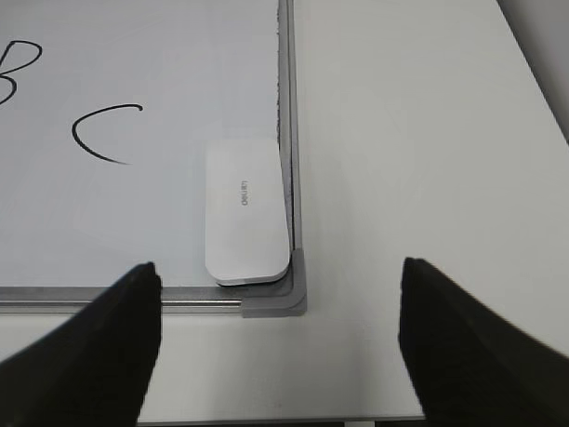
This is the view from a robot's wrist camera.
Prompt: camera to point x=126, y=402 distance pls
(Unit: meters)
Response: 0.098

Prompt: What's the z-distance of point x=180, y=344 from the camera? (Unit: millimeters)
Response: 325

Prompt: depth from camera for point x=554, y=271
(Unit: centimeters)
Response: 36.1

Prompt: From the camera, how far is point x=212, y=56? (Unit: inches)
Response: 19.3

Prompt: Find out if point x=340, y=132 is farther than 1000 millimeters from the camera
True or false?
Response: false

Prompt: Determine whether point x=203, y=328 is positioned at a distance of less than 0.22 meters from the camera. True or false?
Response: false

